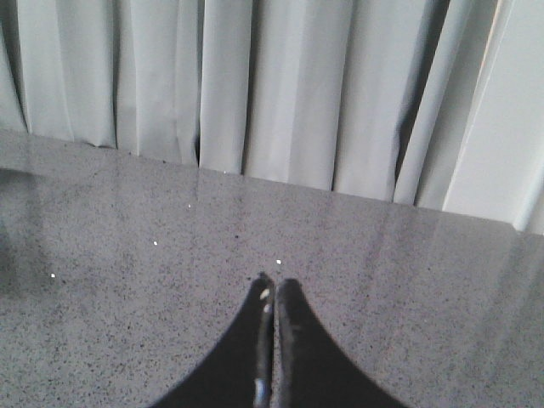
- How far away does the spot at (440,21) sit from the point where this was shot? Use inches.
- 24.4 in
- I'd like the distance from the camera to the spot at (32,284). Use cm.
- 43.0 cm
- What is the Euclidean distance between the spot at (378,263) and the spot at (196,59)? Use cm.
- 43.1 cm
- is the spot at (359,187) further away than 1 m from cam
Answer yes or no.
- No
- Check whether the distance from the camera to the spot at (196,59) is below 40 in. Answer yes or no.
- Yes
